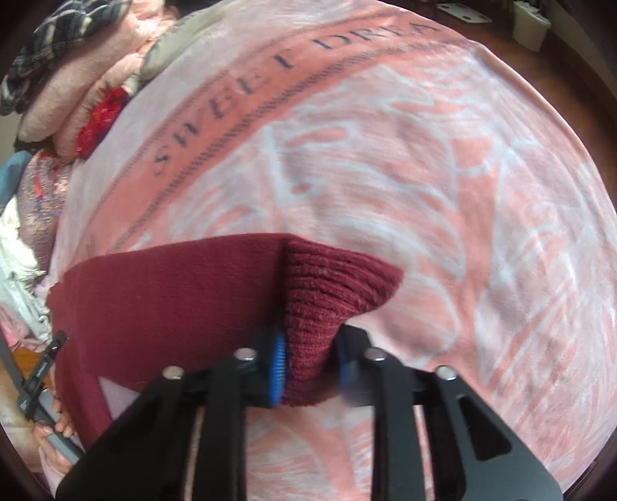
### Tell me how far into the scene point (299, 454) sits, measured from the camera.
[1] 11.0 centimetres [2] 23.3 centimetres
[1]

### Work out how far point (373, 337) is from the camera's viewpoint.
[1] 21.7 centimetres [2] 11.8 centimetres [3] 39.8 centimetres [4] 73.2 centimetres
[2]

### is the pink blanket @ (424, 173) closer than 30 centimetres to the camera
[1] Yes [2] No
[1]

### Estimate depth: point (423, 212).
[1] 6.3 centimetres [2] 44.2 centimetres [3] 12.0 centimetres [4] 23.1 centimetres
[3]

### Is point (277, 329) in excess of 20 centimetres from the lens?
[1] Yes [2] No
[2]

